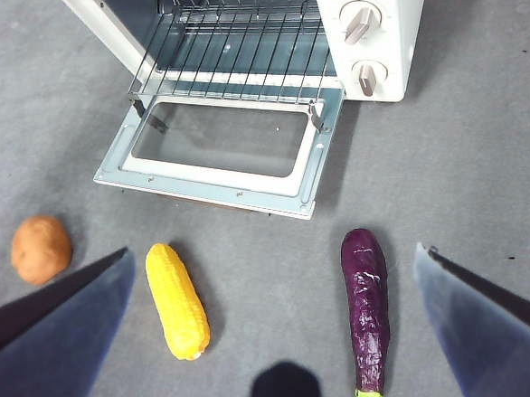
* **axial distance tip to the eggplant at (x=367, y=307) (inches):** 7
* **distance, fingertips to the knobs at (x=360, y=23) (inches):** 11
* **the eggplant at (x=367, y=307) left-right relation to gripper:** right
